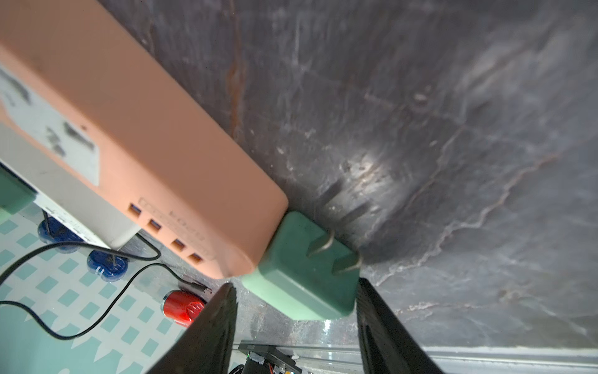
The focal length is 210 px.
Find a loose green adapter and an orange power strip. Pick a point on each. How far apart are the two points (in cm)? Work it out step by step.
Loose green adapter: pixel (304, 269), depth ≈ 8.3 cm
Orange power strip: pixel (129, 146), depth ≈ 6.7 cm
Gap across the image ≈ 7.1 cm
Depth gap = 8.3 - 6.7 = 1.6 cm
Straight-line distance = √(gap across the image² + depth gap²) = √(7.1² + 1.6²) = 7.3 cm
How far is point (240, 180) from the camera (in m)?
0.083
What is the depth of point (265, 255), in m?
0.084
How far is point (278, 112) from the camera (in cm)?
7.2
